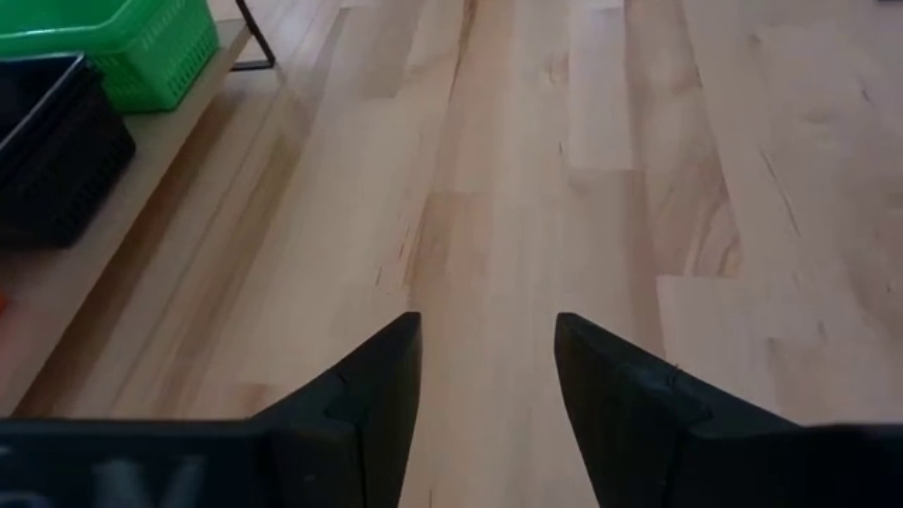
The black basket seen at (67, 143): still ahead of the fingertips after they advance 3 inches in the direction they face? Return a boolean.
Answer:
True
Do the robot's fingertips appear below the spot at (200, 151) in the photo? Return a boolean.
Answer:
True.
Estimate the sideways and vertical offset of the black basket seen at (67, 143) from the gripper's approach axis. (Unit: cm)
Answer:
Left 23.5 centimetres, then up 3.0 centimetres.
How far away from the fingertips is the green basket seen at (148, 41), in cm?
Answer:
~35.1 centimetres.
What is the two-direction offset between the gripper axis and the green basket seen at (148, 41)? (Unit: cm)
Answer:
Left 22.6 centimetres, then up 9.1 centimetres.
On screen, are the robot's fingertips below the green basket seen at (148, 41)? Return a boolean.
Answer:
True.
